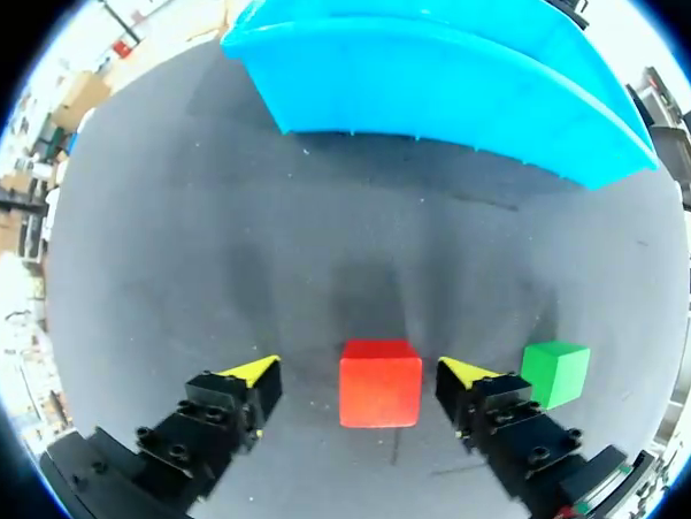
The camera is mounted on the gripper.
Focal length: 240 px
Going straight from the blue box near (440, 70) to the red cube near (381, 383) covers 0.115 metres.
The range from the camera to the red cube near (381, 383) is 0.077 metres.
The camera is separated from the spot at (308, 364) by 0.107 metres.
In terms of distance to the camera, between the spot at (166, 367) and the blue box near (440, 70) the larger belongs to the spot at (166, 367).
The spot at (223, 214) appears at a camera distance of 0.116 metres.
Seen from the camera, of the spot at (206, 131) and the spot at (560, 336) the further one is the spot at (206, 131).
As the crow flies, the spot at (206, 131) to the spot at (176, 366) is 0.146 metres.
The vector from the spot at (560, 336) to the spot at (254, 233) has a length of 0.187 metres.
